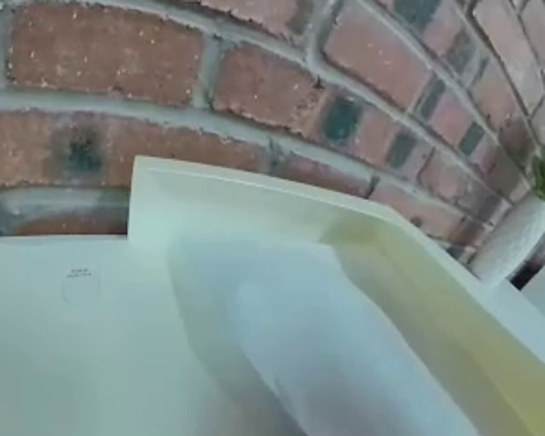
point (185, 324)/point (532, 191) closer to camera = point (185, 324)
point (453, 246) camera range = 18 in
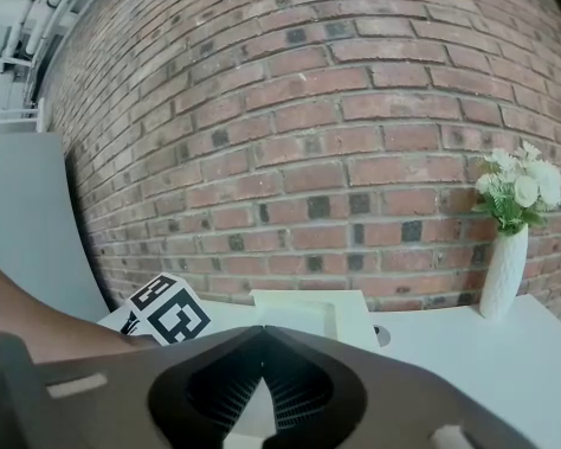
point (320, 257)/point (162, 233) closer to camera = point (320, 257)
point (195, 242) camera range = 17 in
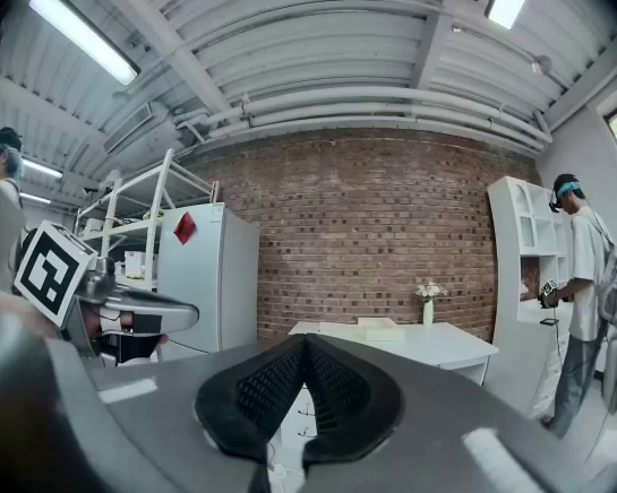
point (283, 126)/point (172, 251) closer to camera = point (172, 251)
point (246, 200) camera range = 61 in
